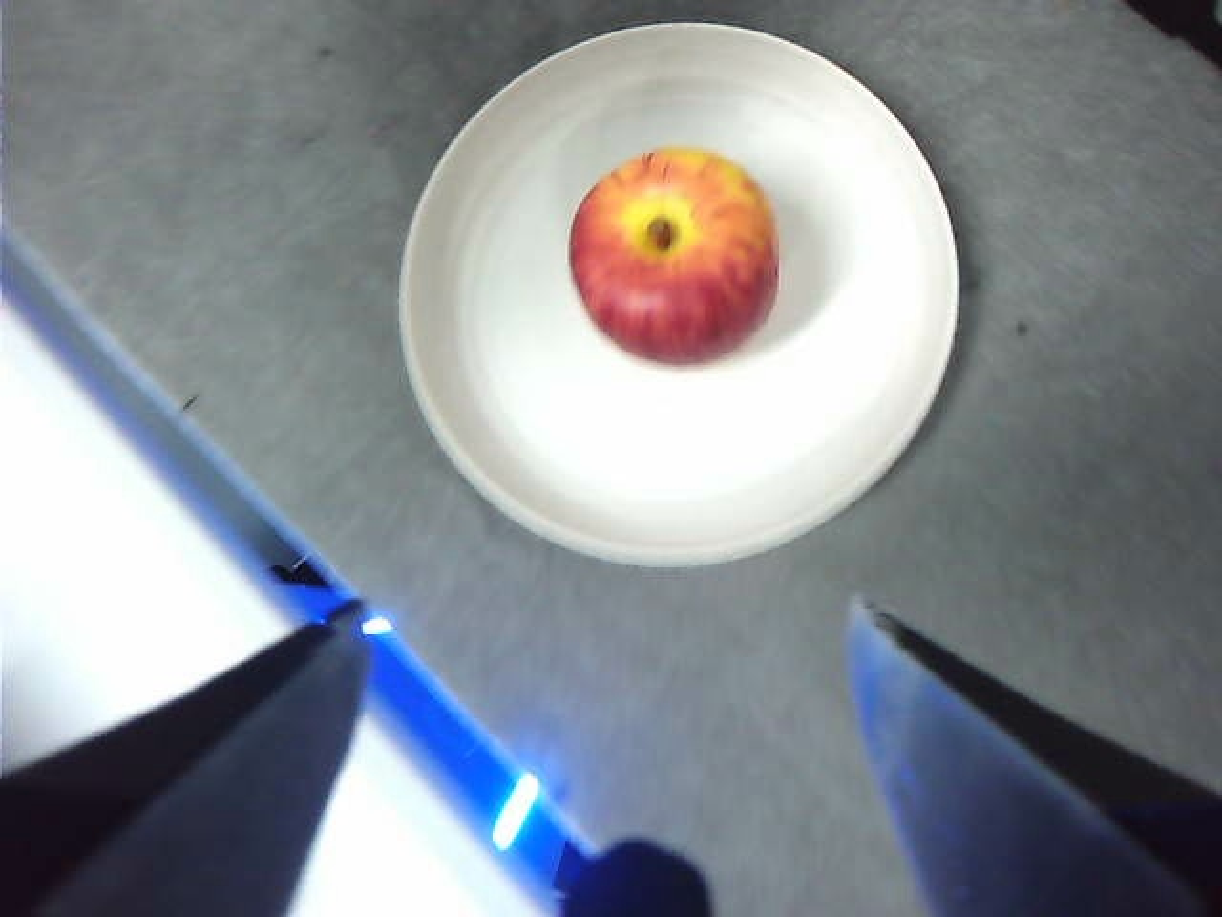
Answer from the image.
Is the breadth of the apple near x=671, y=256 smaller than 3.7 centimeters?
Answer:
No
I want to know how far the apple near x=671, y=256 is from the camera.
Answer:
I'd say 26.9 centimeters.
